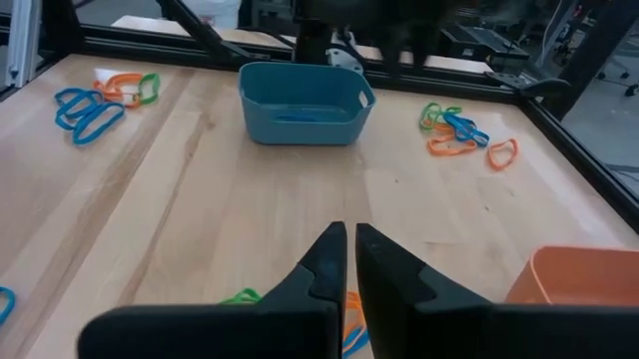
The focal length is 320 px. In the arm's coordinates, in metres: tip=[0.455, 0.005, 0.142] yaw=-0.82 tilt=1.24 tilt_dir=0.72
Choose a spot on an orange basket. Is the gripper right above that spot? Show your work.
Orange basket: at (571, 274)
Spot straight below the gripper: below the picture
Error right in the picture ≈ 0.202 m
Error up in the picture ≈ 0.078 m
Picture right, in the arm's axes = (cos(yaw), sin(yaw)) = (cos(-0.82), sin(-0.82)) = (0.682, -0.731)
Picture up, in the arm's axes = (-sin(yaw), cos(yaw)) = (0.731, 0.682)
Move = error right * picture right + error up * picture up = 0.202 * (0.682, -0.731) + 0.078 * (0.731, 0.682) = (0.195, -0.094) m
Goal = tip + move = (0.455, 0.005) + (0.195, -0.094) = (0.650, -0.089) m
Distance to move = sqrt(0.195^2 + (-0.094)^2) = 0.216 m
Lined up (within 0.02 m)? 0.216 >= 0.02, so no
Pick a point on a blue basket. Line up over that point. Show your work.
Blue basket: at (307, 101)
Spot straight below the gripper: below the picture
Error right in the picture ≈ -0.019 m
Error up in the picture ≈ 0.333 m
Picture right, in the arm's axes = (cos(yaw), sin(yaw)) = (cos(-0.82), sin(-0.82)) = (0.682, -0.731)
Picture up, in the arm's axes = (-sin(yaw), cos(yaw)) = (0.731, 0.682)
Move = error right * picture right + error up * picture up = -0.019 * (0.682, -0.731) + 0.333 * (0.731, 0.682) = (0.230, 0.241) m
Goal = tip + move = (0.455, 0.005) + (0.230, 0.241) = (0.685, 0.246) m
Distance to move = sqrt(0.230^2 + 0.241^2) = 0.333 m
Already lined up (within 0.02 m)? 0.333 >= 0.02, so no
